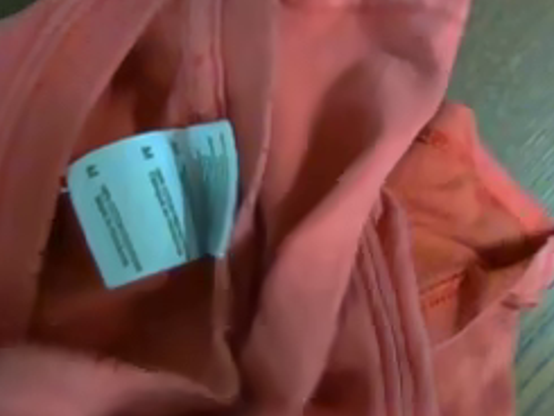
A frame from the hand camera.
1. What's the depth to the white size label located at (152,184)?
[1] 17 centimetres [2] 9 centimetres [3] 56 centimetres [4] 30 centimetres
[1]
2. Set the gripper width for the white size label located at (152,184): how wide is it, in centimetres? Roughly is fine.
4 centimetres
